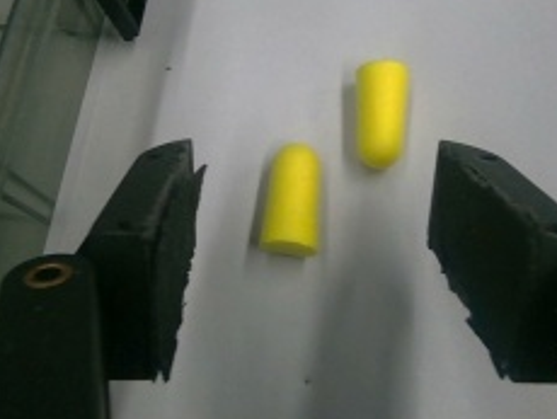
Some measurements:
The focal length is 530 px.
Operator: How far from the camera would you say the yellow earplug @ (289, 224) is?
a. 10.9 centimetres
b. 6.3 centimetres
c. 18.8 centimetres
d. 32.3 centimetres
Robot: a. 10.9 centimetres
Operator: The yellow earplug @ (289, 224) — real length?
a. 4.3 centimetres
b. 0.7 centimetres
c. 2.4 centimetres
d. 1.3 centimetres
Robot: c. 2.4 centimetres
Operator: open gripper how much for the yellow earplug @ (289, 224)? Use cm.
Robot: 1.1 centimetres
